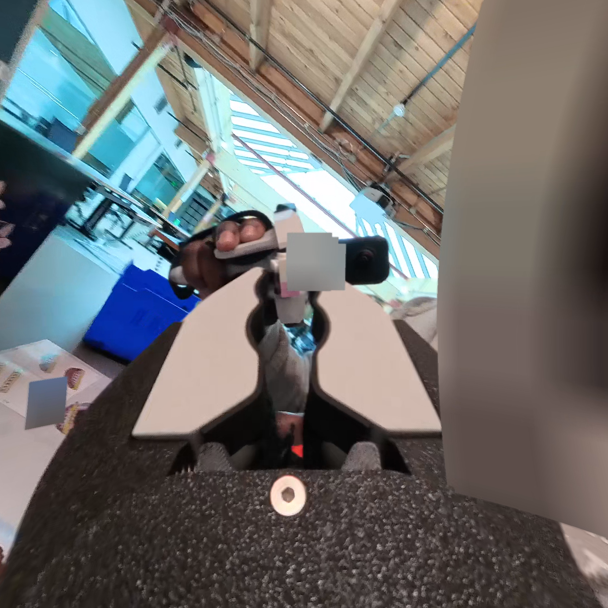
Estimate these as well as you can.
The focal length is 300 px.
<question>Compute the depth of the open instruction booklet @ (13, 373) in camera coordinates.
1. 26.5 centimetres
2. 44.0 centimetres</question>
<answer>1</answer>
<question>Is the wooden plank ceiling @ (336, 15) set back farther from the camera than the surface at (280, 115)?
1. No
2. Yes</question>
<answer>1</answer>
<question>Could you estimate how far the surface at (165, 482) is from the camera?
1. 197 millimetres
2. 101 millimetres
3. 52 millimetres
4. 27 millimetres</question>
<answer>3</answer>
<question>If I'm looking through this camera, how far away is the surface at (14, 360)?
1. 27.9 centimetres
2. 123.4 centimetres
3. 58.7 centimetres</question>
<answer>1</answer>
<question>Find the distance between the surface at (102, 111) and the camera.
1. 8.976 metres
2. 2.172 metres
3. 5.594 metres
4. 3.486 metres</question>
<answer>4</answer>
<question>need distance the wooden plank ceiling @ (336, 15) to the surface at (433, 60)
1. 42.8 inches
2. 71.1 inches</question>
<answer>1</answer>
